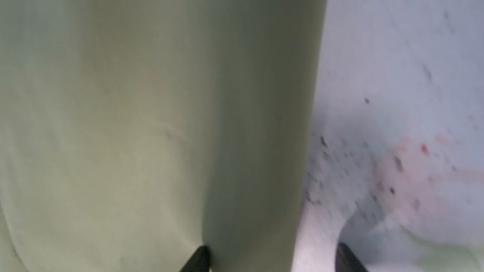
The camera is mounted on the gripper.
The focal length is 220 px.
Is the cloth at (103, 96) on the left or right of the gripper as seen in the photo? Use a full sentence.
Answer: Relative to the gripper, the cloth at (103, 96) is on the left.
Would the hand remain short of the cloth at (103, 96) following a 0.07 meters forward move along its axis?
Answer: No
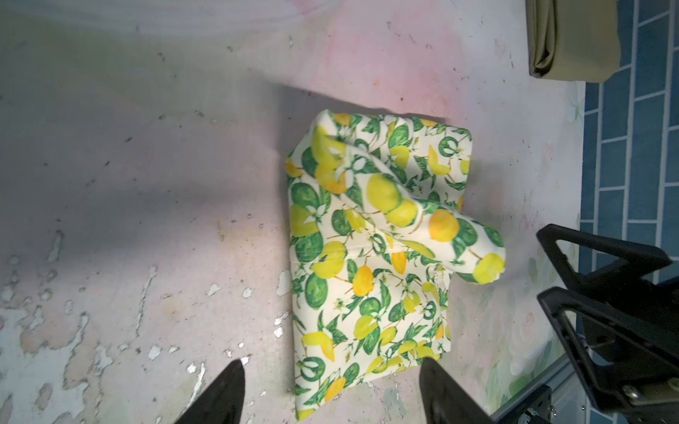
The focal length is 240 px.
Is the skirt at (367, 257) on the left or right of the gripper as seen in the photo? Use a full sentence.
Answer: Relative to the gripper, the skirt is on the right.
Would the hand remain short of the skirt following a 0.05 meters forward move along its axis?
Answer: Yes
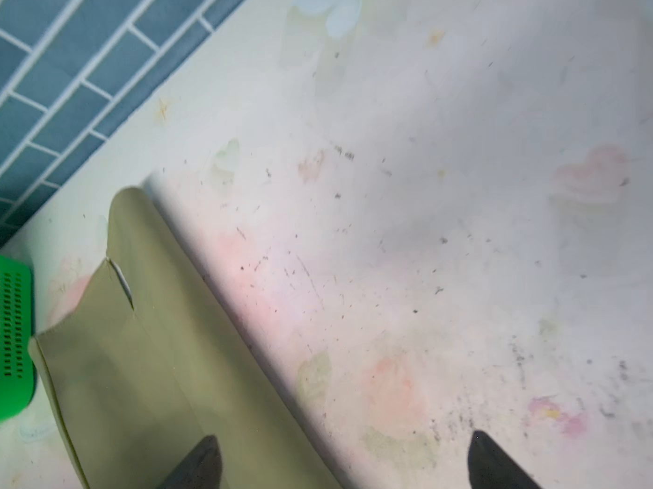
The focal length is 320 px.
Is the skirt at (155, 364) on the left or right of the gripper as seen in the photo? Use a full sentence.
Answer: Relative to the gripper, the skirt at (155, 364) is on the left.
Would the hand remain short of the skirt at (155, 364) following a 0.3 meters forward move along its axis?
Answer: No
